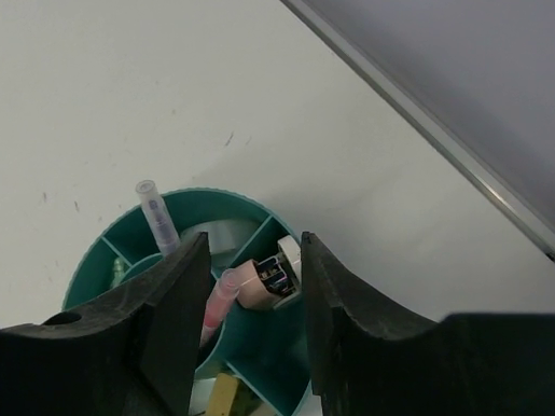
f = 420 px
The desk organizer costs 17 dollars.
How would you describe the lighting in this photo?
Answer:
Dim and somewhat dark
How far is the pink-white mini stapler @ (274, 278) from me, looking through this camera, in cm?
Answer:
21.7 cm
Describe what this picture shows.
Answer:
Two black gripper fingers are positioned over a round, divided teal organizer holding pens and small items on a pale surface.
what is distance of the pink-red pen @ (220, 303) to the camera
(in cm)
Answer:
19.9 cm
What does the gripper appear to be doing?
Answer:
It appears to be reaching toward a pen in a teal desk organizer.
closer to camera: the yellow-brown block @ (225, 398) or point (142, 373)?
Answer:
Point (142, 373)
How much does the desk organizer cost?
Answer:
The desk organizer costs 17 dollars.
